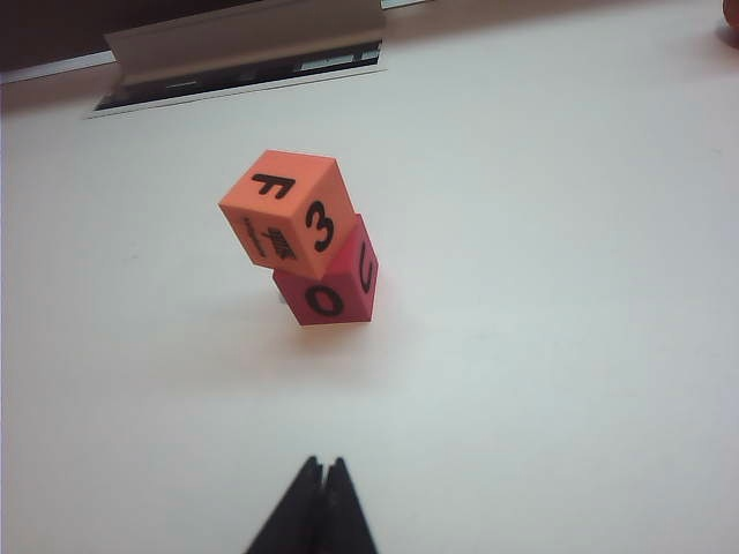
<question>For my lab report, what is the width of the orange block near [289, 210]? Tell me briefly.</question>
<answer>0.070 m</answer>
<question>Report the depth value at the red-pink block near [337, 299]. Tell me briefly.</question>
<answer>The depth is 0.327 m.</answer>
